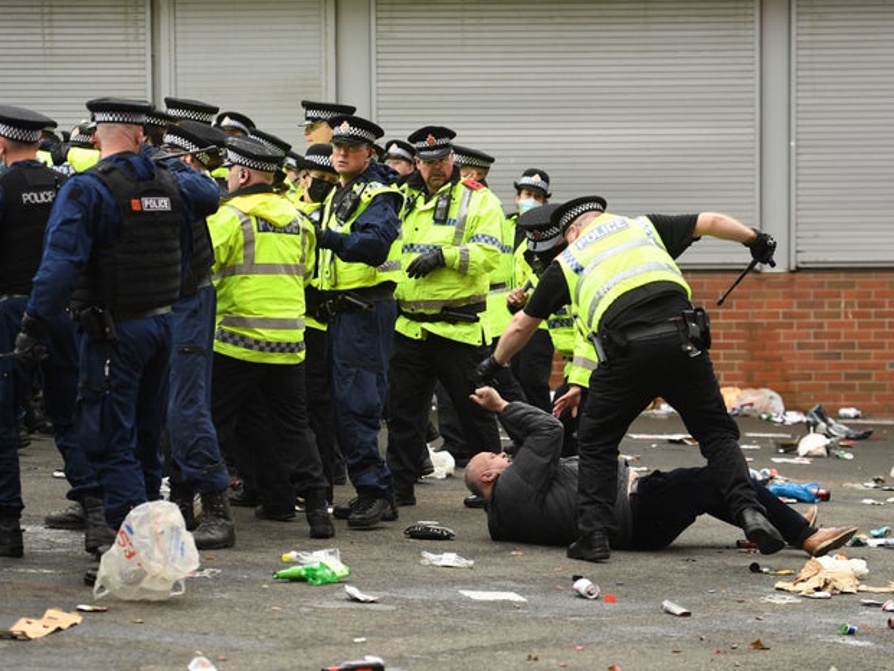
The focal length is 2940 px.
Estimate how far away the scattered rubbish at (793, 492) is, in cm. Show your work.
Edge pixels: (767, 486), (819, 489)
Real size: about 31.0 cm
Apparent size = sqrt((819 - 767)^2 + (489 - 486)^2) = 52 px
Distance from the camera = focal length * real size / apparent size = 2940 * 31.0 / 52 = 1752.7 cm
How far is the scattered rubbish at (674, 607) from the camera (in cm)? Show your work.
Edge pixels: (661, 604), (691, 615)
Real size: about 13.4 cm
Apparent size = sqrt((691 - 661)^2 + (615 - 604)^2) = 32 px
Distance from the camera = focal length * real size / apparent size = 2940 * 13.4 / 32 = 1231.1 cm
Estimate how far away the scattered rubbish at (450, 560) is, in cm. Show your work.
Edge pixels: (420, 558), (474, 562)
Real size: about 25.6 cm
Apparent size = sqrt((474 - 420)^2 + (562 - 558)^2) = 54 px
Distance from the camera = focal length * real size / apparent size = 2940 * 25.6 / 54 = 1393.8 cm
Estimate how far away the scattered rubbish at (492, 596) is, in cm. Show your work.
Edge pixels: (461, 595), (525, 597)
Real size: about 27.5 cm
Apparent size = sqrt((525 - 461)^2 + (597 - 595)^2) = 64 px
Distance from the camera = focal length * real size / apparent size = 2940 * 27.5 / 64 = 1263.3 cm
